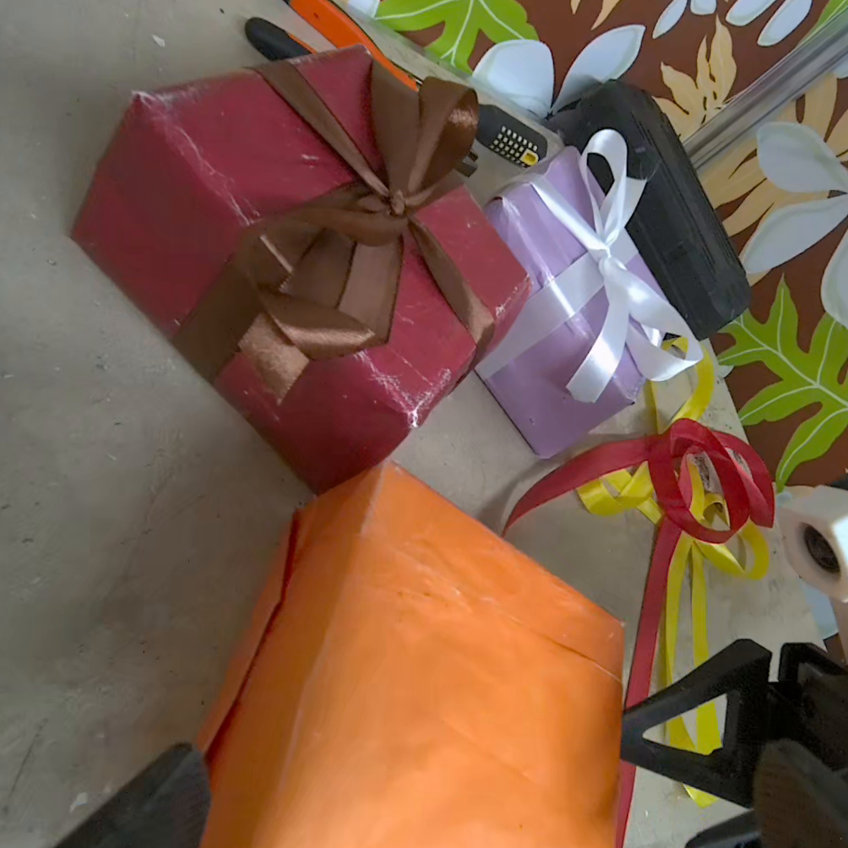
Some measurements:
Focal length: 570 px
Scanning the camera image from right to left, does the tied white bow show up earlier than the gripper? Yes
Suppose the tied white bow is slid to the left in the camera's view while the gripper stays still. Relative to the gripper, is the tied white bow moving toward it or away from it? Toward it
